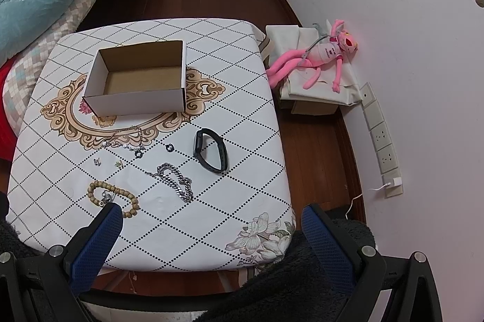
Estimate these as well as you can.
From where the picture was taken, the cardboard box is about 405 mm away.
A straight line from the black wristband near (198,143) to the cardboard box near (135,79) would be 204 mm long.
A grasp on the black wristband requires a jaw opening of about 54 mm.
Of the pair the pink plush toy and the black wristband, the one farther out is the pink plush toy.
